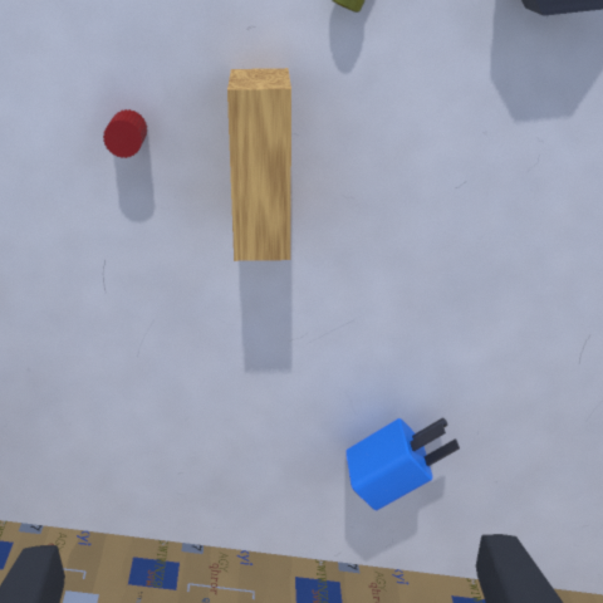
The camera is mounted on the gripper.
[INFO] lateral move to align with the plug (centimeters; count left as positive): -6.7
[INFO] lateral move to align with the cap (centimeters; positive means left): 5.2
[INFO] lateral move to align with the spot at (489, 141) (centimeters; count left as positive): -9.6
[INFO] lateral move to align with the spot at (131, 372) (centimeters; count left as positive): 6.3
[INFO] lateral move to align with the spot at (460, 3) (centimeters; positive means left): -7.6
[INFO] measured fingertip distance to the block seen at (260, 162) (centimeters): 17.3
